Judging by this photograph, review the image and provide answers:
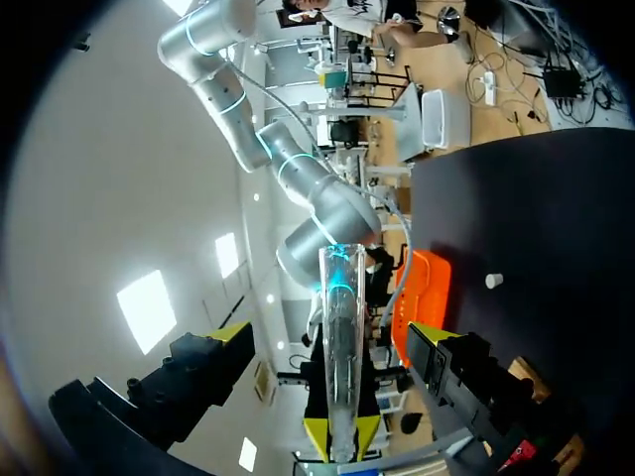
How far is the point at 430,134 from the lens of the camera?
4.208ft

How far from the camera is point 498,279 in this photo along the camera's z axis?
0.797ft

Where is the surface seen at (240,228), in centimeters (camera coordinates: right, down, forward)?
(-163.2, -37.0, 369.1)

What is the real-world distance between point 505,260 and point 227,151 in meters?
3.861

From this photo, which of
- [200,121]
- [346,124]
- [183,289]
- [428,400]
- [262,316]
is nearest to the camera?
[428,400]

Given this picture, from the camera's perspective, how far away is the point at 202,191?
2396 mm

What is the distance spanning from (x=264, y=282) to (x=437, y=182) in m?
4.515

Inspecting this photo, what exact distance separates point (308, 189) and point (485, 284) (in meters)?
0.372

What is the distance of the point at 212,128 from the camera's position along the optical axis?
2465 millimetres

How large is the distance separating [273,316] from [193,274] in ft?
10.120

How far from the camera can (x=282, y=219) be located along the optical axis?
5.274m

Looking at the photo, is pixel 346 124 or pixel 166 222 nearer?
pixel 166 222

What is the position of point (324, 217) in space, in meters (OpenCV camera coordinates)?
(-0.005, -0.048, 0.330)

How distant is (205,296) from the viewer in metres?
2.343

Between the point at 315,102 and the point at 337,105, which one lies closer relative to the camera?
the point at 337,105

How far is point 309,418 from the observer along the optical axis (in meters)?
0.128

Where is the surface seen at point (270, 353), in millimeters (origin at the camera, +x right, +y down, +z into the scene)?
(-1300, 2371, 4210)

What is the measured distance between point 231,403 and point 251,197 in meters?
3.745

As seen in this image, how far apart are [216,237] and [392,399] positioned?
13.235 ft

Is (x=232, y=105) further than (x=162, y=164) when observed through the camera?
No

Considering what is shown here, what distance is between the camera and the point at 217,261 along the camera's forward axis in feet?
9.025

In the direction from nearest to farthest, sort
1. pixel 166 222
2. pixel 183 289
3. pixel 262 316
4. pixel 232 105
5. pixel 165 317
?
1. pixel 232 105
2. pixel 165 317
3. pixel 166 222
4. pixel 183 289
5. pixel 262 316

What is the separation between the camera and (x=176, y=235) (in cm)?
184.9
